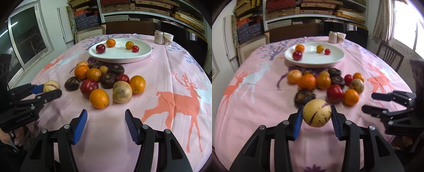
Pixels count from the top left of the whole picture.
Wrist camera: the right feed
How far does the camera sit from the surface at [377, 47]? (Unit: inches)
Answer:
Somewhere near 45.5 in.
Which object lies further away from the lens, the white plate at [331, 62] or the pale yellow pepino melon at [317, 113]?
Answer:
The white plate lies farther out.
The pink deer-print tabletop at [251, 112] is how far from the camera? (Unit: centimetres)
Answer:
It's about 14.3 cm away.
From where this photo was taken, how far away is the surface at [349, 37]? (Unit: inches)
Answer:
Close to 46.3 in.
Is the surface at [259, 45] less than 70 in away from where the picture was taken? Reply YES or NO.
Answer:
YES.
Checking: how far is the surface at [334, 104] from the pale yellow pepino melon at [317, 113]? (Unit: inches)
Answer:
Somewhere around 3.7 in.
